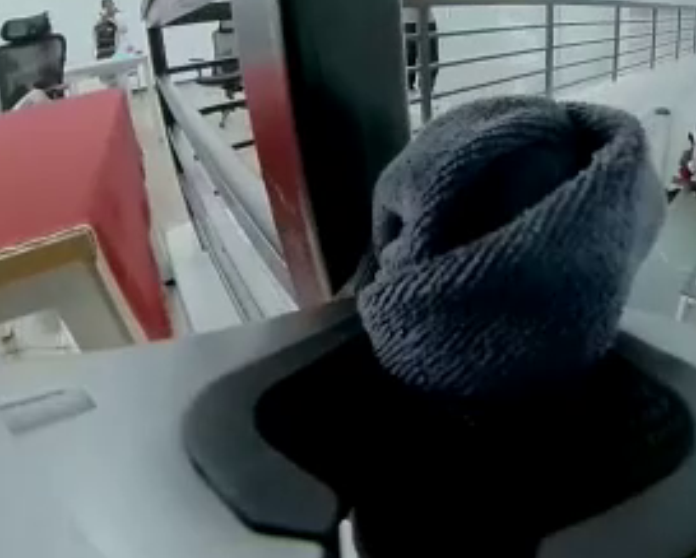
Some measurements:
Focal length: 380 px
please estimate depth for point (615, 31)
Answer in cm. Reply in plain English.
The camera is separated from point (615, 31) by 238.2 centimetres.
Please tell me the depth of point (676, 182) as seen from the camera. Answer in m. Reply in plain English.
Seen from the camera, point (676, 182) lies at a depth of 4.944 metres.
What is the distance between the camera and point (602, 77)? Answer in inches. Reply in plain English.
The camera is separated from point (602, 77) by 105.8 inches.
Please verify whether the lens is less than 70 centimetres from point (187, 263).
no
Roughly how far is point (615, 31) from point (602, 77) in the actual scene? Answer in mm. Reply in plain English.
The real-world distance between point (615, 31) and point (602, 77) is approximately 478 millimetres.
